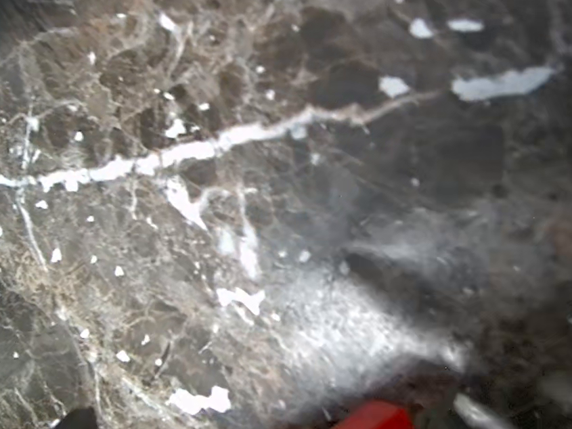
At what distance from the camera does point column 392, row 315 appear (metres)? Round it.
0.12 m
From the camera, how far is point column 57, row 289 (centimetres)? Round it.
21 cm
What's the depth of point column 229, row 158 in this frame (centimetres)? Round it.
14 cm
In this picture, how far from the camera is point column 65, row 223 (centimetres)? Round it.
20 cm
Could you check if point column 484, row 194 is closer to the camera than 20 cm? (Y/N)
Y
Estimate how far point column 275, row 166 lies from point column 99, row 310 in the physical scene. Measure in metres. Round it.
0.11 m
